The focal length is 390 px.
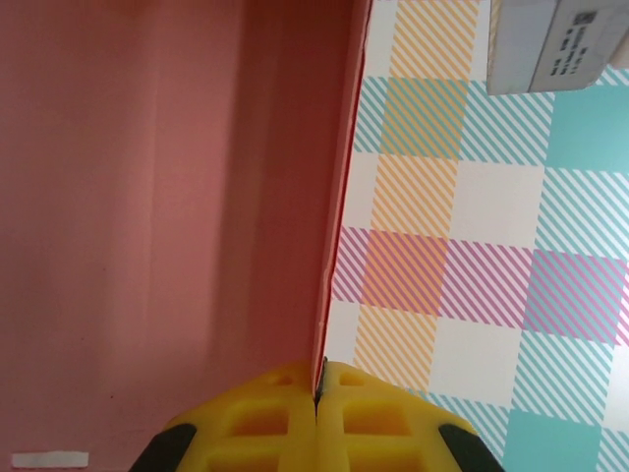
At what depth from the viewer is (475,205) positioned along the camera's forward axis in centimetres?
42.2

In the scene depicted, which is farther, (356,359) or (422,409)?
(356,359)

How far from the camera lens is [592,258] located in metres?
0.397

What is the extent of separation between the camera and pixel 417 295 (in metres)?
0.438

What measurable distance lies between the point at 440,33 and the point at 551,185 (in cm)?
20.5

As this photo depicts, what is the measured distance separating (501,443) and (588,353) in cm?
13.4

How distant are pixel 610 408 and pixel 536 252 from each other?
0.177 metres

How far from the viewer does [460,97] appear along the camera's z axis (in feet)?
1.390

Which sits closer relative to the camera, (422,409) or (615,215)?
(422,409)

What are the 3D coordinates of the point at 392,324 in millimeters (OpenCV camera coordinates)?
(95, 101, 444)

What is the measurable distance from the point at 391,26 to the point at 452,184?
0.194 meters

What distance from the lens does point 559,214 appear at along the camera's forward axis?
404 millimetres

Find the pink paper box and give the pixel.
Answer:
(167, 197)

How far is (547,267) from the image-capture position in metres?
0.407

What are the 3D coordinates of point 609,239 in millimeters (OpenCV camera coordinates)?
(309, 2, 393)

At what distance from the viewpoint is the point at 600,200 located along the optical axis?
39.5cm

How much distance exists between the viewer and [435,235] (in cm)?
43.2
